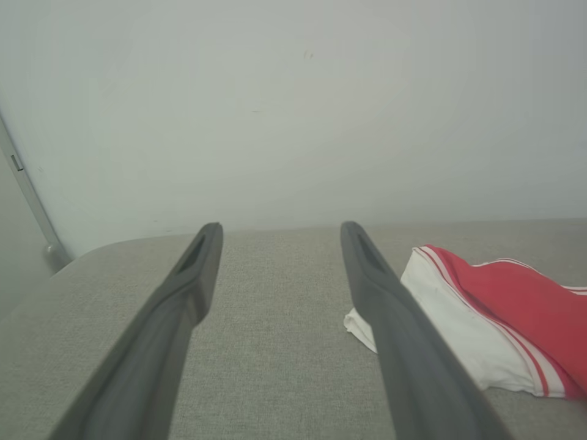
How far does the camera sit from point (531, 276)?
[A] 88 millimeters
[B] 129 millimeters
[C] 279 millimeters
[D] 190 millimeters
C
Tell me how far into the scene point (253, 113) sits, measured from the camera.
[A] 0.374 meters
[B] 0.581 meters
B
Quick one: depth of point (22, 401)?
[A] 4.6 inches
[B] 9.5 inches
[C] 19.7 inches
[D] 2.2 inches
B
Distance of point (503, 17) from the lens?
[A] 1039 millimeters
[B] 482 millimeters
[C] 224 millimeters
B
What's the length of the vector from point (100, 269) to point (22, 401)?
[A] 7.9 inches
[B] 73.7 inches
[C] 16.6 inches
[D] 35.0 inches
A
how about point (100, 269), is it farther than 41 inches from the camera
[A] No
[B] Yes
A
